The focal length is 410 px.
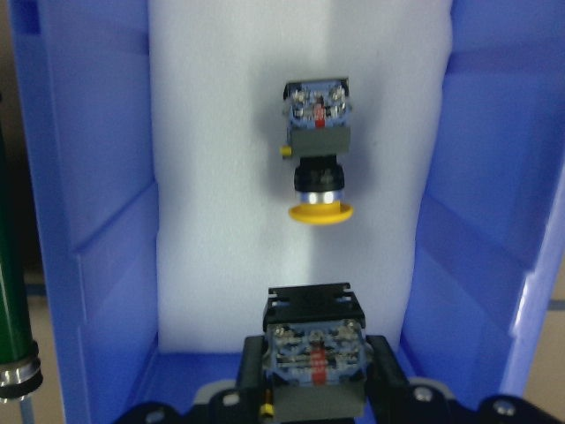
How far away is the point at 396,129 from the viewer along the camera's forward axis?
25.0cm

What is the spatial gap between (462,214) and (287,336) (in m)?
0.127

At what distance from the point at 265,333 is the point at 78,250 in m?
0.078

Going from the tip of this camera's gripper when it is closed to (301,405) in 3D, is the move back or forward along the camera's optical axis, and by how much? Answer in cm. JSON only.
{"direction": "back", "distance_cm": 2.4}

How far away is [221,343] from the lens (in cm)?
28.8

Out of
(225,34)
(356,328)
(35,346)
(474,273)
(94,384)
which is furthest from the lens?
(35,346)

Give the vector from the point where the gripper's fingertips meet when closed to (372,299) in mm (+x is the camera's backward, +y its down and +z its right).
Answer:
(-126, 3, 49)

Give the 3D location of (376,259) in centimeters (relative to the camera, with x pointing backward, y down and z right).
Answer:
(-27.7, 3.2, 6.2)

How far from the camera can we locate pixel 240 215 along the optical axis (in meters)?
0.262

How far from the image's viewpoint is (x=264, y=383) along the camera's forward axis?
139mm

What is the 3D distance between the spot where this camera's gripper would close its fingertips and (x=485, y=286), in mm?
94

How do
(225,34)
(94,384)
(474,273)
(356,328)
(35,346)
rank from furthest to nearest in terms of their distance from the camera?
(35,346) > (225,34) > (474,273) > (94,384) > (356,328)

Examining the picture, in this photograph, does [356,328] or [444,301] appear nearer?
[356,328]

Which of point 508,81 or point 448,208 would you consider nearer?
point 508,81

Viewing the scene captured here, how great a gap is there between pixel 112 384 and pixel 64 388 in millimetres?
34

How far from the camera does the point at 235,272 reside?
0.273 m

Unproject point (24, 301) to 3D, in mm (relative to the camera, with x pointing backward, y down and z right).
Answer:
(-245, 54, -156)

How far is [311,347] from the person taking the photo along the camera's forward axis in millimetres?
143

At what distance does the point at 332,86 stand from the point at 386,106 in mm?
47

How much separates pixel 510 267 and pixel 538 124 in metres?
0.061

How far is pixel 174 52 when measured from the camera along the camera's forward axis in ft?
0.758

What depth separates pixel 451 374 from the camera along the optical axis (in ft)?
0.741

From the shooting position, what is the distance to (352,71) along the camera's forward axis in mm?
239

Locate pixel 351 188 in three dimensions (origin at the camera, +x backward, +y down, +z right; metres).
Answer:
(-0.261, -0.015, 0.043)

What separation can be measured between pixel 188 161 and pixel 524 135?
0.177m

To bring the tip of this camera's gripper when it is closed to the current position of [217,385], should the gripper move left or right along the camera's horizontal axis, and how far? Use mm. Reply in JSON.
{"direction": "left", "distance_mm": 32}
